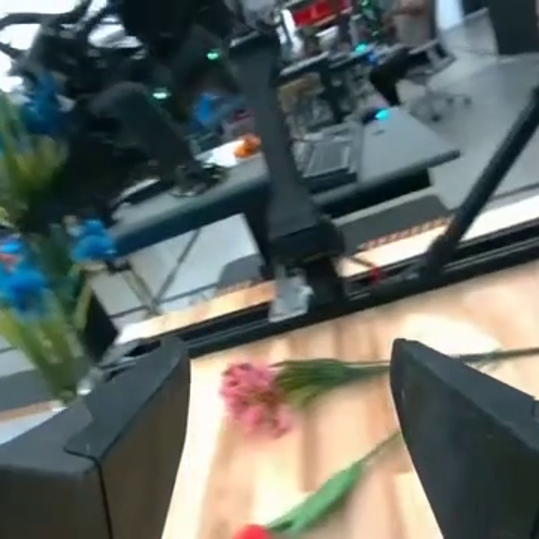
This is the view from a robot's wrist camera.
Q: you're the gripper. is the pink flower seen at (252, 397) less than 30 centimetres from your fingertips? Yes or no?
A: no
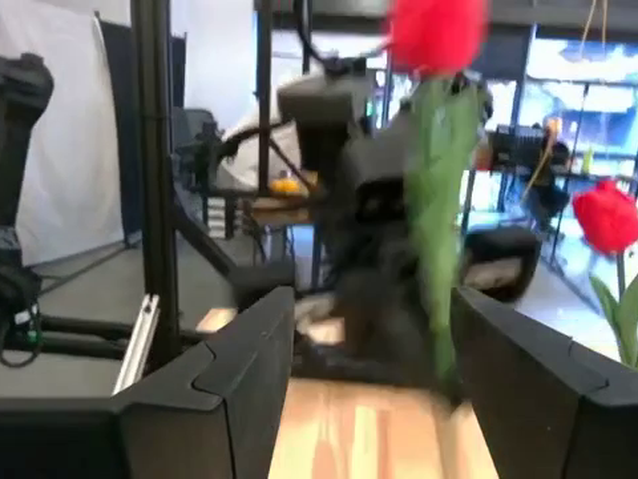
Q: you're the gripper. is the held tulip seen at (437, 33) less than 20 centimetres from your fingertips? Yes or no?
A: yes
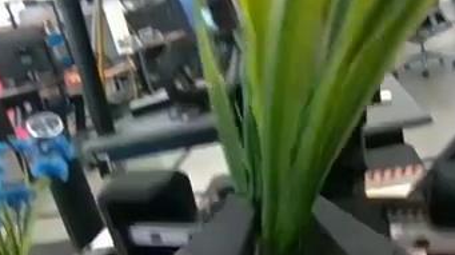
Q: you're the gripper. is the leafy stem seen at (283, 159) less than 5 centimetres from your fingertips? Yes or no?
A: yes
